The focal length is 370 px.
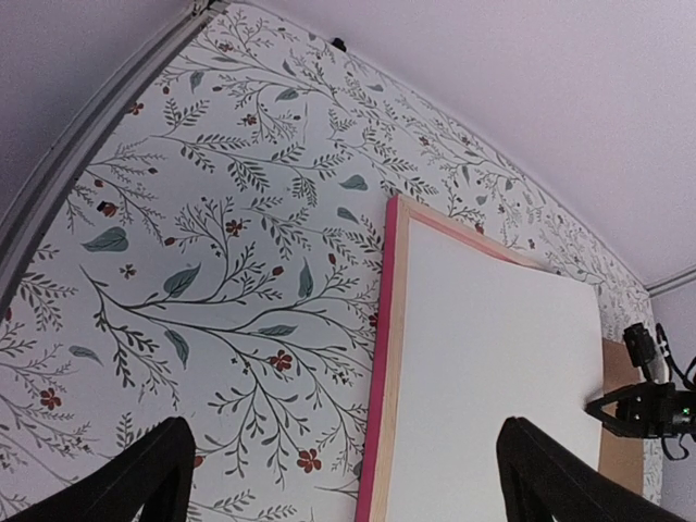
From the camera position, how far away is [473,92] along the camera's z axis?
47.8 cm

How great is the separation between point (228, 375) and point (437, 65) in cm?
45.7

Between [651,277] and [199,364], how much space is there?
1.04 metres

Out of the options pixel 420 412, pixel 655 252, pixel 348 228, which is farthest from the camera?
pixel 655 252

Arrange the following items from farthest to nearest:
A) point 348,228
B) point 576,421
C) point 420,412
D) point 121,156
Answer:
point 576,421 > point 348,228 > point 420,412 > point 121,156

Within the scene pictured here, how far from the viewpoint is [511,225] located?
1.544ft

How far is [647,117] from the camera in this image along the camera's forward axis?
1.375ft

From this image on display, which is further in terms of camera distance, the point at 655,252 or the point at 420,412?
the point at 655,252

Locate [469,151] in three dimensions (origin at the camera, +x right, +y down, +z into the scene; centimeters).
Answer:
(17.4, -14.6, 48.6)

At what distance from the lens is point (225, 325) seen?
245 millimetres

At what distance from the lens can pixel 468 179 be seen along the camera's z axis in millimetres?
456

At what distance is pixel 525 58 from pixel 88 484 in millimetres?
562

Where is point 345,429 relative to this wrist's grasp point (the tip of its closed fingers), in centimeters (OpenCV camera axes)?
(0.0, 7.8, 16.4)

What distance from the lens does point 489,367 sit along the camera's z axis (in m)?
0.35

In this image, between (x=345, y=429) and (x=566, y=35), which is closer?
(x=345, y=429)

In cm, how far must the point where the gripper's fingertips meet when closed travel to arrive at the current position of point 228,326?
17.3

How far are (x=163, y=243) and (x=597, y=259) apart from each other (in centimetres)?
71.8

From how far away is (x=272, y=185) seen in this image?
30.6 cm

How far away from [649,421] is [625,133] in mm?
431

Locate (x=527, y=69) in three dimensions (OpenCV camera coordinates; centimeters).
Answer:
(25.2, -25.7, 42.4)

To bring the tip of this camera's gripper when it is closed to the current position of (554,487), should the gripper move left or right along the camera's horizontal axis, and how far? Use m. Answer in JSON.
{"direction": "right", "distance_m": 0.046}

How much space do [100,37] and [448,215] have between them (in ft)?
1.32

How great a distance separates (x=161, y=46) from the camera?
0.33 meters

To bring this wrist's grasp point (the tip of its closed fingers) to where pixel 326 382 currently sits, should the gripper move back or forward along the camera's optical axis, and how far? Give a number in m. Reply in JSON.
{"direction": "forward", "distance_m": 0.172}

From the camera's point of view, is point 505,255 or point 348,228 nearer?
point 348,228

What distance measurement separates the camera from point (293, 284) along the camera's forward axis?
0.926ft

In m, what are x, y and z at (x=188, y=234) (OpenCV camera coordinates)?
(-0.114, -0.016, 0.255)
